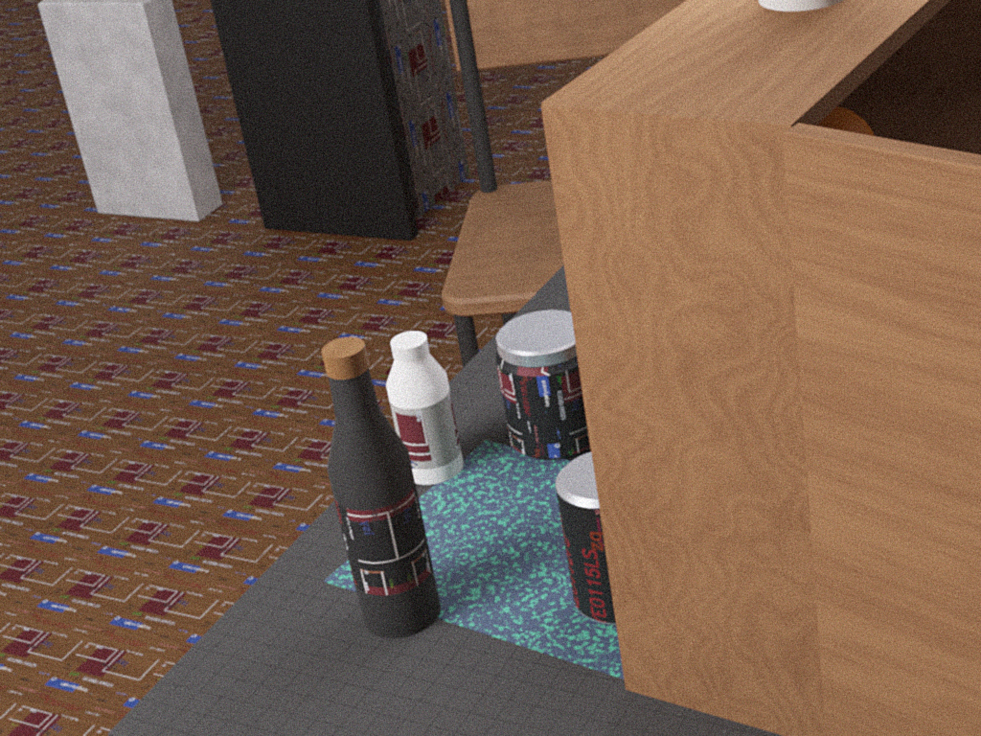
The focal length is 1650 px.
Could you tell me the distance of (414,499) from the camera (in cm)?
119.3

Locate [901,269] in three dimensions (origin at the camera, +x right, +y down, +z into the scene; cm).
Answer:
(20.7, -5.0, 83.6)

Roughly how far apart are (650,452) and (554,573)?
275mm

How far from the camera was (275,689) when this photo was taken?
1.20 meters

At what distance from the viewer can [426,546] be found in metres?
1.22

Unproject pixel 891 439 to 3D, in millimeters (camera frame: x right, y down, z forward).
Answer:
(216, 38, 892)

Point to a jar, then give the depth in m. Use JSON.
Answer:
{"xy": [542, 385], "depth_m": 1.370}

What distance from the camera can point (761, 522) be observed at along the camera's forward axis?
3.275 ft

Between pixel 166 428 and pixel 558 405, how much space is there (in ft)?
6.18

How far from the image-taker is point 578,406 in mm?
1387

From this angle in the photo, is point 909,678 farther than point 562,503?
No

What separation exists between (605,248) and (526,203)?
1.69 meters

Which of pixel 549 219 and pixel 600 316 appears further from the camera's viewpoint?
pixel 549 219

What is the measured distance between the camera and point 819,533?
0.96 metres

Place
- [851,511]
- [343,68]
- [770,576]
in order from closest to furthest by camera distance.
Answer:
[851,511] → [770,576] → [343,68]

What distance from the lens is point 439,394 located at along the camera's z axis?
137.5cm

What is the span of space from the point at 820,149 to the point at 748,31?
0.607 ft

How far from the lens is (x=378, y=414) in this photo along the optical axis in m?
1.17
